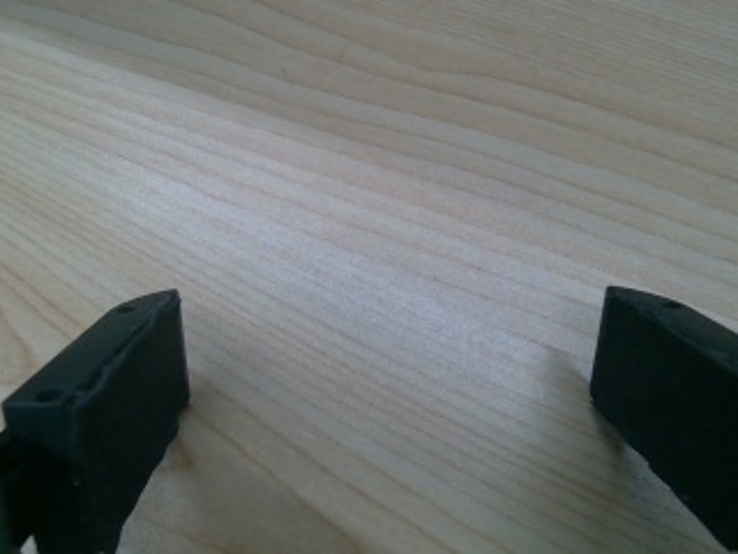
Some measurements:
which farther the point at <277, 54> vs the point at <211, 379>	point at <277, 54>
sensor-to-point at <526, 349> distance (cm)	11.1
nearer of the point at <686, 176> and the point at <250, 361>	point at <250, 361>
the point at <42, 215> to the point at <211, 379> dist (cm)	6.4
the point at <686, 176> distance from the point at <653, 287> (cm)	3.8
estimated depth of the point at <653, 287> (cm)	12.0
the point at <42, 215> depth (from camera) (cm)	12.2
